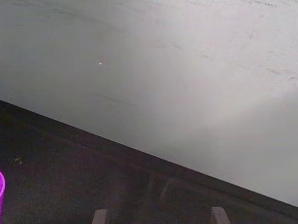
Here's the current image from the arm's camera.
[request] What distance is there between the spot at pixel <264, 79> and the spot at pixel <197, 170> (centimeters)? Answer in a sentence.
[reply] The actual distance between the spot at pixel <264, 79> and the spot at pixel <197, 170> is close to 30.1 cm.
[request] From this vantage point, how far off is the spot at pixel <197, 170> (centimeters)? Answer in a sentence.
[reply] The spot at pixel <197, 170> has a depth from the camera of 72.5 cm.
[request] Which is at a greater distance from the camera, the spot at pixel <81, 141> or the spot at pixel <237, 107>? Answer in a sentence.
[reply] Ranking the spot at pixel <81, 141> and the spot at pixel <237, 107> by depth, the farther comes out as the spot at pixel <237, 107>.
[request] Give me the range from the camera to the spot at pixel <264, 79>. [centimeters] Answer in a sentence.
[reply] The z-distance from the camera to the spot at pixel <264, 79> is 60.3 cm.
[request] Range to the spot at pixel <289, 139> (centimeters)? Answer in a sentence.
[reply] From the lens, the spot at pixel <289, 139> is about 62.9 cm away.
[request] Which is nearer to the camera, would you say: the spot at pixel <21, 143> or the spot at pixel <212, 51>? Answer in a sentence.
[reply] Between the spot at pixel <21, 143> and the spot at pixel <212, 51>, the one more in the foreground is the spot at pixel <21, 143>.
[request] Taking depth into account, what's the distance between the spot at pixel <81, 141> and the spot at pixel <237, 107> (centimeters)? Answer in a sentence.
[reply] From the spot at pixel <81, 141> to the spot at pixel <237, 107> it is 41.4 cm.
